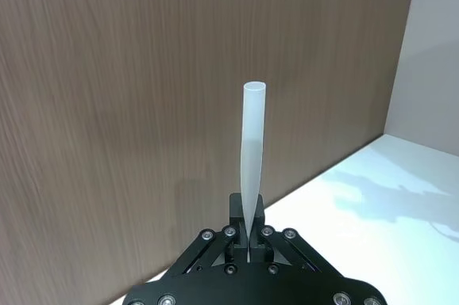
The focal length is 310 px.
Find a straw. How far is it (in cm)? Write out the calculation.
Position in the image: (252, 141)
Opposite edges: (248, 238), (254, 82)
Size in pixels = √((254 - 248)² + (238 - 82)²) = 156 px
Real size ≈ 7.3 cm
Distance from the camera = focal length × real size / size in pixels = 310 × 7.3 / 156 = 14.5 cm
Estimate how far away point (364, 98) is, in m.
0.651
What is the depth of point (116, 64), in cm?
27.3
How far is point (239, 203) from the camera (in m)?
0.156
